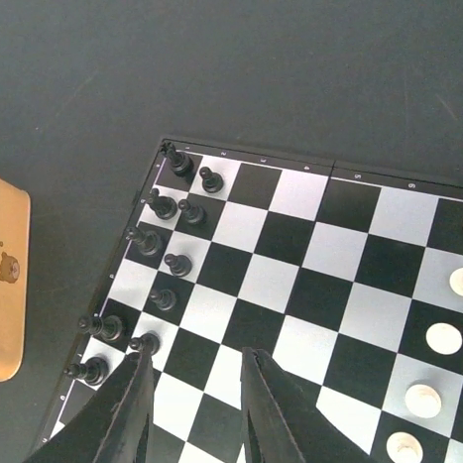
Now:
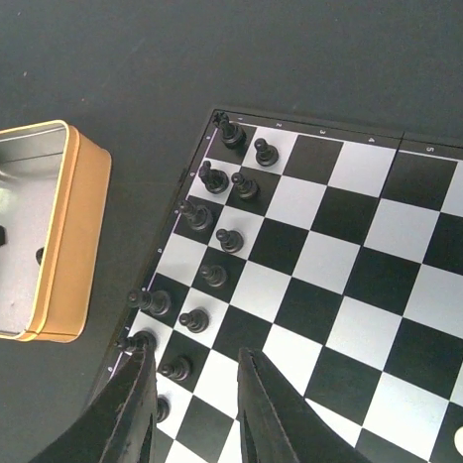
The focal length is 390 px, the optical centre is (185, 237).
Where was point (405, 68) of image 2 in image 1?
[335, 103]
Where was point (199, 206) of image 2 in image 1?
[149, 232]
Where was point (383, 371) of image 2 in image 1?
[322, 385]
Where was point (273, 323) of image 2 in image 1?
[220, 344]
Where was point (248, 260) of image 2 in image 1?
[196, 283]
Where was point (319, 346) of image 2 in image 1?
hidden
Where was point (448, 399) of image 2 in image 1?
[380, 408]
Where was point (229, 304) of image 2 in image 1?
[179, 327]
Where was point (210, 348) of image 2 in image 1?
[161, 371]
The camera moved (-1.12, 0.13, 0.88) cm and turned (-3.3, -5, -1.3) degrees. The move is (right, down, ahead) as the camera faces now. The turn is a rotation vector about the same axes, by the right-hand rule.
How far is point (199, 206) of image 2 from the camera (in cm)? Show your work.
In image 1: (149, 232)
Lens distortion: small
Without the rotation = (149, 232) rotated by (3.3, 5, 1.3) degrees = (183, 209)
Parallax in x = 183 - 199 = -16 px
Pixels from centre = 183 - 185 = -2 px
Depth = (focal length · move right - pixels from centre · move ahead) / parallax = (390 · (-1.12) - (-2) · 0.88) / (-16) = (-436.8 - (-1.76)) / (-16) = -435.04 / (-16) = 27.2 cm
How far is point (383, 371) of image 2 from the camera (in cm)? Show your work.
In image 1: (322, 385)
Lens distortion: small
Without the rotation = (322, 385) rotated by (3.3, 5, 1.3) degrees = (355, 368)
Parallax in x = 355 - 383 = -28 px
Pixels from centre = 355 - 185 = 170 px
Depth = (focal length · move right - pixels from centre · move ahead) / parallax = (390 · (-1.12) - 170 · 0.88) / (-28) = (-436.8 - 149.6) / (-28) = -586.4 / (-28) = 20.9 cm
